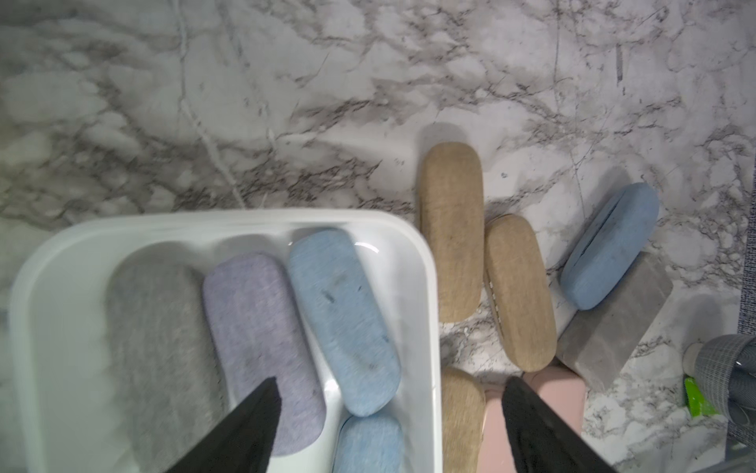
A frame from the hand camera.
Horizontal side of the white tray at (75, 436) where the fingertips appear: right
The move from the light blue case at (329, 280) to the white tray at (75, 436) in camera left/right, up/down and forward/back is 5.6 inches to the left, 3.2 inches down and 2.0 inches back.
